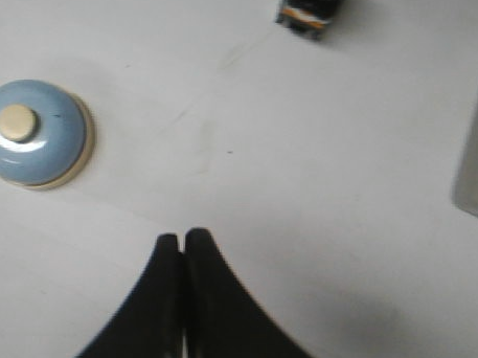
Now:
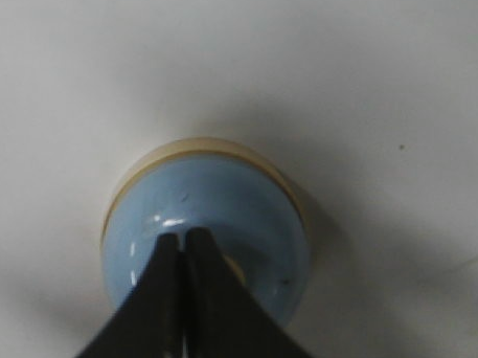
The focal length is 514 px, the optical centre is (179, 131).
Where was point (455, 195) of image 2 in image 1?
[165, 88]
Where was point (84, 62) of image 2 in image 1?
out of view
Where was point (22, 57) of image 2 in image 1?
out of view
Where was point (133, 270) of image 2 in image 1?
out of view
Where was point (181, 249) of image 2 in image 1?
on the gripper
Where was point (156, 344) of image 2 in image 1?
on the gripper
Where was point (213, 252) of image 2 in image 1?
on the gripper
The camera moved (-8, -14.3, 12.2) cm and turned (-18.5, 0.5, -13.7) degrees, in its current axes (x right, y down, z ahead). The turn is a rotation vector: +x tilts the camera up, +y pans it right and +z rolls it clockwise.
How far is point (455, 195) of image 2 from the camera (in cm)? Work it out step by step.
Same point in image 1: (165, 88)
Lens distortion: small
With the camera's turn undone = (165, 88) rotated by (18.5, -0.5, 13.7) degrees = (192, -91)
Parallax in y = -91 - 195 = -286 px
Pixels from centre = -91 - 131 = -222 px
Depth = (focal length · move down - pixels from centre · move ahead) / parallax = (514 · (-14.3) - (-222) · 12.2) / (-286) = (-7350.2 - (-2708.4)) / (-286) = -4641.8 / (-286) = 16.2 cm
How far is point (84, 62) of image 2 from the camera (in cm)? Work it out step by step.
Same point in image 1: out of view, so can't triangulate
Depth ≈ 15.8 cm
